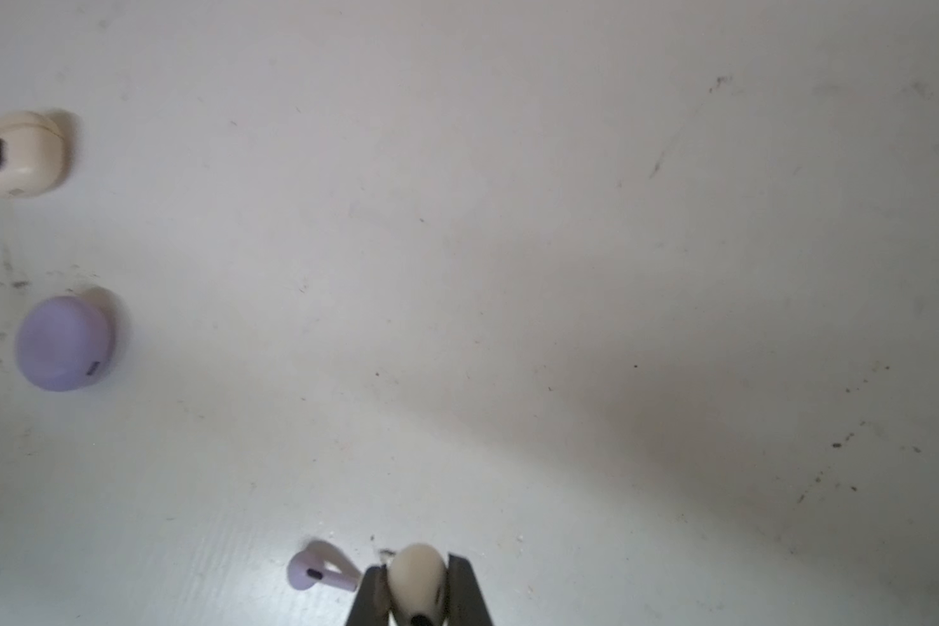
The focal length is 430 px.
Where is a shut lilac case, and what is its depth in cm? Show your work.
Pixel: (63, 340)
Edges: (21, 323), (106, 367)
Apparent size = sqrt((106 - 21)^2 + (367 - 323)^2) = 96 px
Real size: about 5.8 cm
Distance from the camera = focal length * real size / apparent size = 430 * 5.8 / 96 = 26.0 cm
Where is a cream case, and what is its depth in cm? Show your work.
Pixel: (18, 153)
Edges: (17, 112), (17, 196)
Apparent size = 196 - 112 = 84 px
Real size: about 5.1 cm
Distance from the camera = focal length * real size / apparent size = 430 * 5.1 / 84 = 26.1 cm
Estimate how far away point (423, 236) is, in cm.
22.6
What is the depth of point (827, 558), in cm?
17.1
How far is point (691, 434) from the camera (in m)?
0.188
